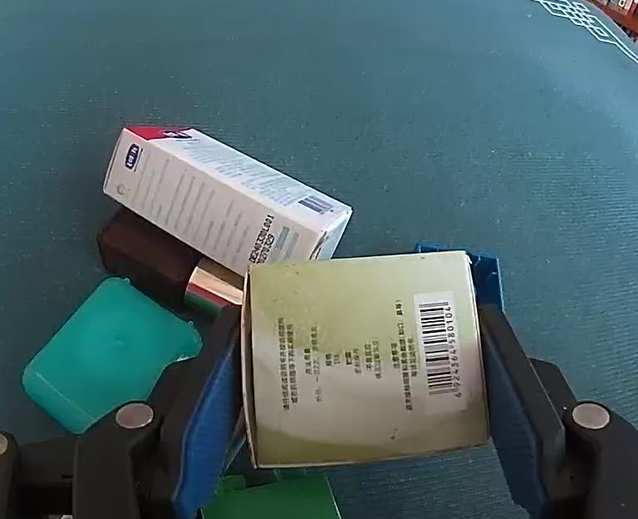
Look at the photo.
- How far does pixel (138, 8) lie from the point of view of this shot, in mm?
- 291 mm
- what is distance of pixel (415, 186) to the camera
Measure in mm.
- 223 mm
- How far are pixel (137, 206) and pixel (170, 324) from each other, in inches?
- 1.6 in
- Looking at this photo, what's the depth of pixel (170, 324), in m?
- 0.146 m
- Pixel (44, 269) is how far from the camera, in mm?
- 167 mm
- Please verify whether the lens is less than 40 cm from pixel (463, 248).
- yes
